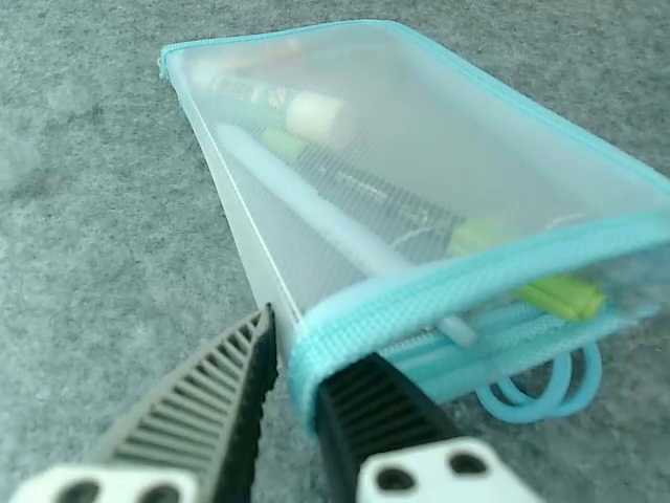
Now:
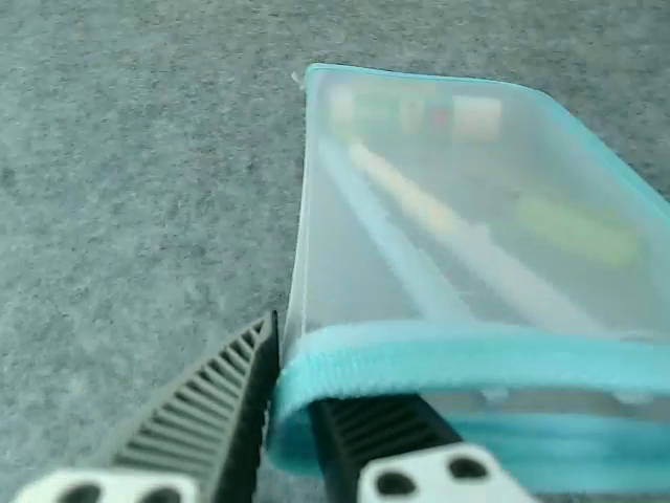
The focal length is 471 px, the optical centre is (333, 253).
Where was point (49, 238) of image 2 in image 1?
[133, 182]
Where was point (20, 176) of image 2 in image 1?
[112, 115]
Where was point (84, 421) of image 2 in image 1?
[144, 372]
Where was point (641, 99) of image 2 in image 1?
out of view
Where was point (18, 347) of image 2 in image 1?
[87, 285]
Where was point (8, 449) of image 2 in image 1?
[62, 386]
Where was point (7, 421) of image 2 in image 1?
[65, 358]
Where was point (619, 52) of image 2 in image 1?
out of view
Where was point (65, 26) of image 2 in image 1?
out of view
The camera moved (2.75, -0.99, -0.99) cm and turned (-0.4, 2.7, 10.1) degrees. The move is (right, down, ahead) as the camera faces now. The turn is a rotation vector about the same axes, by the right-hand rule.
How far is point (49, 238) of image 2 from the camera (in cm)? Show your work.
Same point in image 1: (133, 182)
Lens distortion: small
Without the rotation = (133, 182) rotated by (0.4, -2.7, -10.1) degrees = (96, 216)
Shift in x = 96 - 49 = 47 px
Pixels from centre = 96 - 333 = -237 px
Depth = (focal length * move right - pixels from centre * move ahead) / shift = (471 * 2.75 - (-237) * (-0.99)) / 47 = (1295.25 - 234.63) / 47 = 1060.62 / 47 = 22.6 cm
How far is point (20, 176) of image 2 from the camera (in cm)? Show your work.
Same point in image 1: (112, 115)
Lens distortion: small
Without the rotation = (112, 115) rotated by (0.4, -2.7, -10.1) degrees = (62, 152)
Shift in x = 62 - 20 = 42 px
Pixels from centre = 62 - 333 = -271 px
Depth = (focal length * move right - pixels from centre * move ahead) / shift = (471 * 2.75 - (-271) * (-0.99)) / 42 = (1295.25 - 268.29) / 42 = 1026.96 / 42 = 24.5 cm
